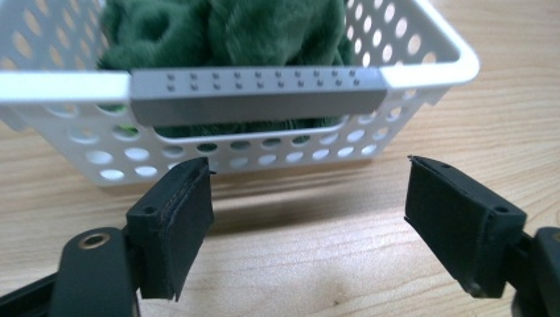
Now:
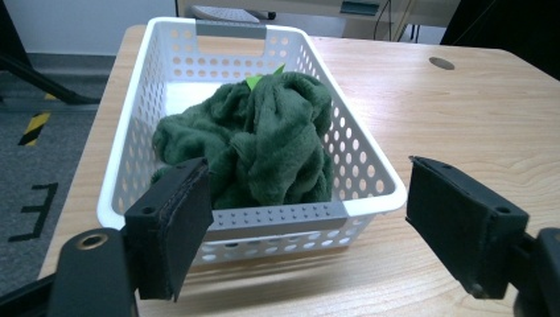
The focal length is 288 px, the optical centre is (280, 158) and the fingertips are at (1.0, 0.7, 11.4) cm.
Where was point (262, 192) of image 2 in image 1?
[247, 52]
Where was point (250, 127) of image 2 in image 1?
out of view
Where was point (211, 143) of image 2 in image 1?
[179, 12]
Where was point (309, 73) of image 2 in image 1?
out of view
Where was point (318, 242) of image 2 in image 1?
[334, 149]
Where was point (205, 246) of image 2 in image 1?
[168, 150]
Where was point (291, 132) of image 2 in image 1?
out of view
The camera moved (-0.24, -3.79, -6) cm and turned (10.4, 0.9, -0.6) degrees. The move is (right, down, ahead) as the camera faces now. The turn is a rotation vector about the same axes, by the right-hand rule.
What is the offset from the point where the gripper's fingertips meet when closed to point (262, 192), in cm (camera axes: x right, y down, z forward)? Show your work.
Match in image 1: (247, 52)
Lens distortion: small
Without the rotation = (247, 52) rotated by (-10.4, -0.9, 0.6) degrees = (245, 108)
Shift in y = 108 - 192 = -84 px
Pixels from centre = 108 - 158 = -50 px
Depth = (focal length * move down - pixels from centre * move ahead) / shift = (288 * (-3.79) - (-50) * (-6)) / (-84) = (-1091.52 - 300) / (-84) = -1391.52 / (-84) = 16.6 cm
Right of the camera = (x - centre x) * depth / focal length = (262 - 280) * 16.6 / 288 = -1.0 cm
Down from the camera = (y - centre y) * depth / focal length = (192 - 158) * 16.6 / 288 = 2.0 cm
From the fingertips = (right, down, depth) - fingertips = (-1.0, 2.0, 16.6) - (1.0, 0.7, 11.4) = (-2.0, 1.3, 5.2) cm
Between the fingers? no
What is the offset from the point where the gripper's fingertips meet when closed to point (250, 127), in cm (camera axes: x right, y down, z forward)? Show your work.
Match in image 1: out of view, so can't triangulate
Depth ≈ 20.8 cm
Right of the camera = (x - centre x) * depth / focal length = (250 - 280) * 20.8 / 288 = -2.2 cm
Down from the camera = (y - centre y) * depth / focal length = (127 - 158) * 20.8 / 288 = -2.2 cm
From the fingertips = (right, down, depth) - fingertips = (-2.2, -2.2, 20.8) - (1.0, 0.7, 11.4) = (-3.2, -2.9, 9.4) cm
Between the fingers? no
